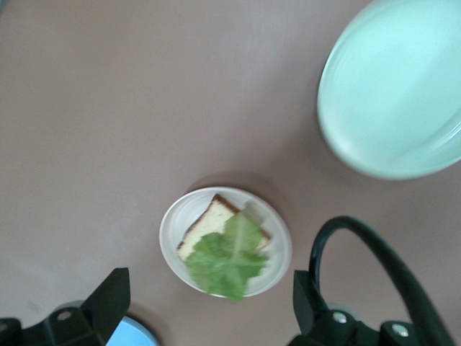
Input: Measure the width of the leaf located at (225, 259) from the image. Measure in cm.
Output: 10.6 cm
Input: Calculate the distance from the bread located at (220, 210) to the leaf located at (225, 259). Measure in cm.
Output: 8.5 cm
